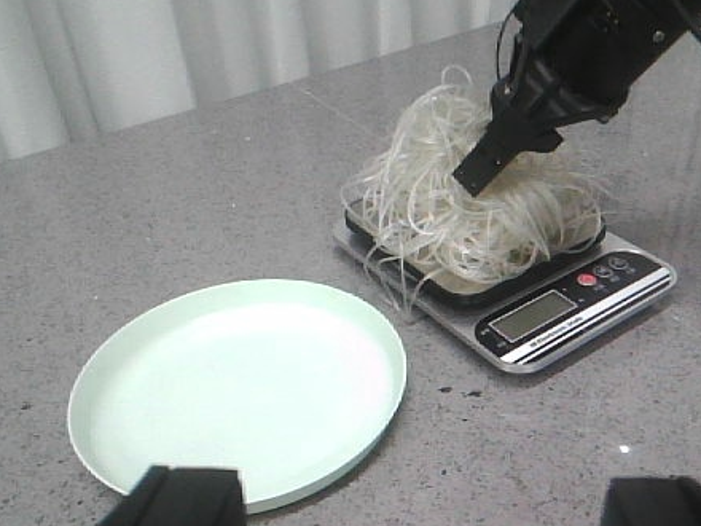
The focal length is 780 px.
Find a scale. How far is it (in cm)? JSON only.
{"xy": [521, 322], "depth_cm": 46.1}
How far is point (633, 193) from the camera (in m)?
0.620
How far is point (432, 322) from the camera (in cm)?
49.7
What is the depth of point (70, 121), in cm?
73.8
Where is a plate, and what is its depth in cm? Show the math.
Pixel: (271, 378)
Opposite edges: (84, 367), (392, 414)
Apparent span = sqrt((392 - 84)^2 + (414 - 367)^2) = 312 px
Physical span: about 18.0 cm
Distance from the camera = focal length * physical span / apparent span = 780 * 18.0 / 312 = 45.0 cm
